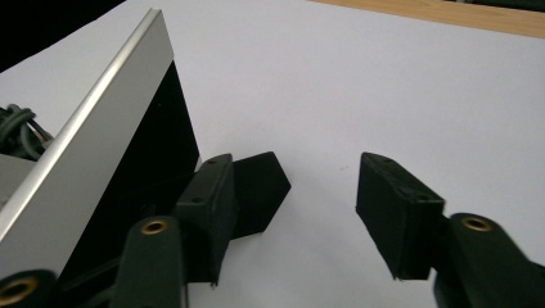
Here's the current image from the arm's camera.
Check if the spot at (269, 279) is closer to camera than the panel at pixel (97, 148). no
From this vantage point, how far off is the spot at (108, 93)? 11.5 cm
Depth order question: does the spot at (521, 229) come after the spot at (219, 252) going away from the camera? yes
